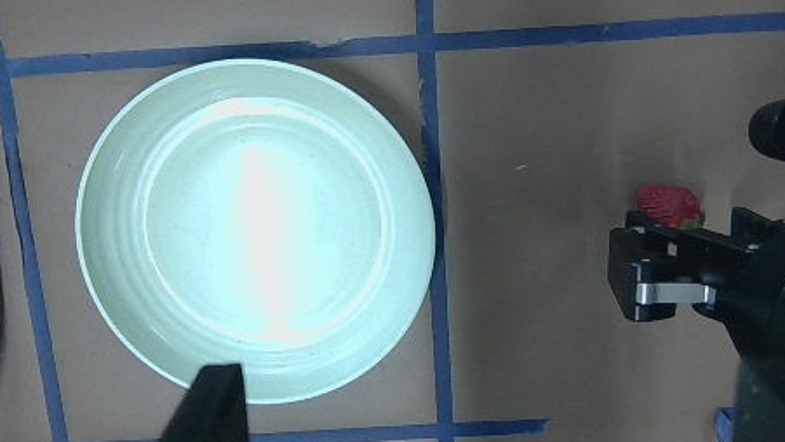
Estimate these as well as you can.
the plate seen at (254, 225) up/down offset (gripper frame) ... Down 4.7 centimetres.
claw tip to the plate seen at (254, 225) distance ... 32.7 centimetres.
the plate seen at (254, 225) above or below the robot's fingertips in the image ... Above.
